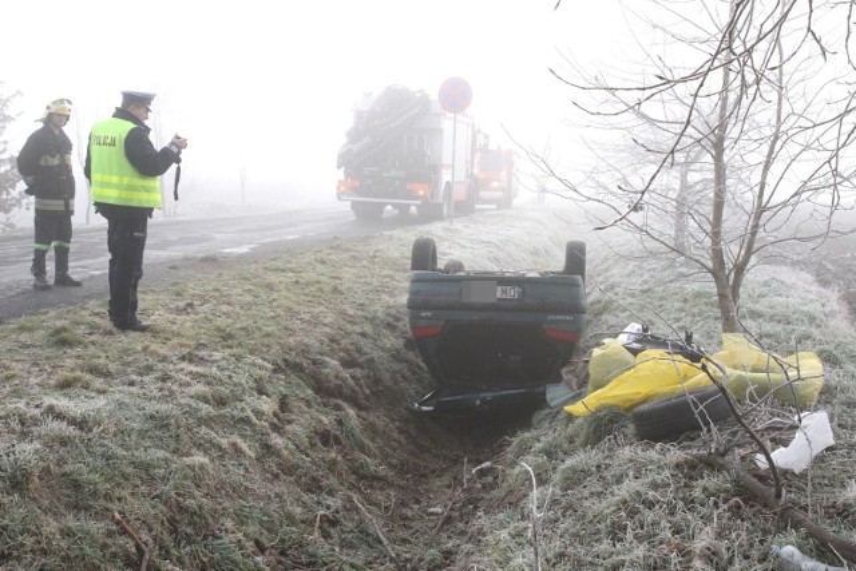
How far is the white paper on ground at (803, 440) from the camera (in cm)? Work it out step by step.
Opposite edges: (761, 468), (825, 411)
True size ≈ 39.5 cm
Apparent size = √((825 − 761)² + (468 − 411)²) = 86 px
Focal length ≈ 700 px
Distance from the camera = focal length × true size / apparent size = 700 × 39.5 / 86 = 321.5 cm
